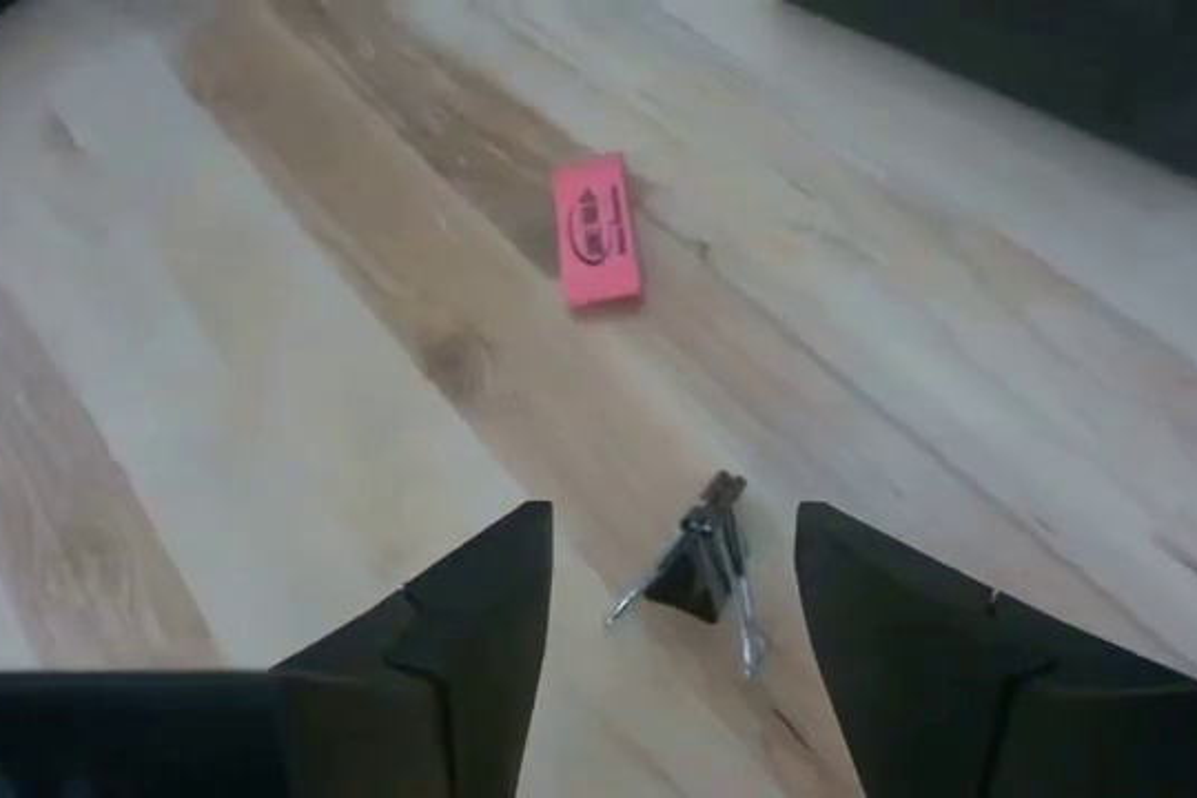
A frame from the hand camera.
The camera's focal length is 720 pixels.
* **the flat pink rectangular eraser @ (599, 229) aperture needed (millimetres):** 21
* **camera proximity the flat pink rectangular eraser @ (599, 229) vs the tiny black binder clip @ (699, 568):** tiny black binder clip
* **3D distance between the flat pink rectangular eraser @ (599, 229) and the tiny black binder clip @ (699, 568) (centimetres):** 10.0
